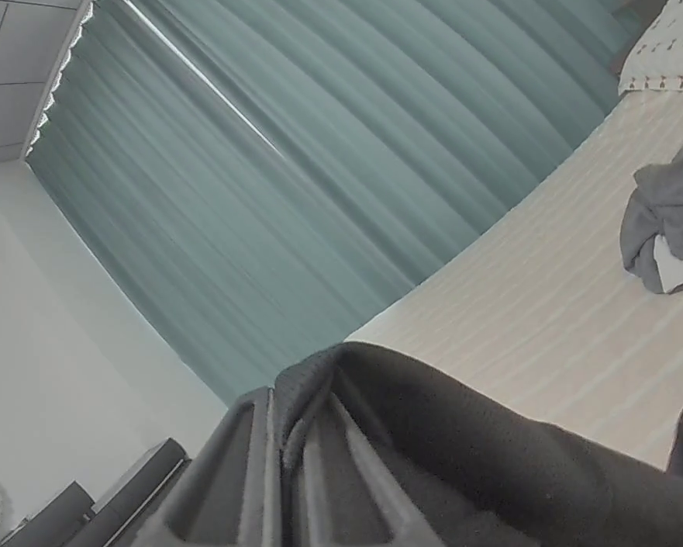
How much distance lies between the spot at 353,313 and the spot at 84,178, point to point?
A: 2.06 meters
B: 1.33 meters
A
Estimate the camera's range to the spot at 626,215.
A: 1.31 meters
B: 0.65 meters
B
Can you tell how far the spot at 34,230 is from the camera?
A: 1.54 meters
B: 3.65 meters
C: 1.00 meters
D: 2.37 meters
D
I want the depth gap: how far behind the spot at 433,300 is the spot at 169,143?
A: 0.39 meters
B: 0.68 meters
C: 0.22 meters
B
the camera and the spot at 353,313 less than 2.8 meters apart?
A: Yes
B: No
A
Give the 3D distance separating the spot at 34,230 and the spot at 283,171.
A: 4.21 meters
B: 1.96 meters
B
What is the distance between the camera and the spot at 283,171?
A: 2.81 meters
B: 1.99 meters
B
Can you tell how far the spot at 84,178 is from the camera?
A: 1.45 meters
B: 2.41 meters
B
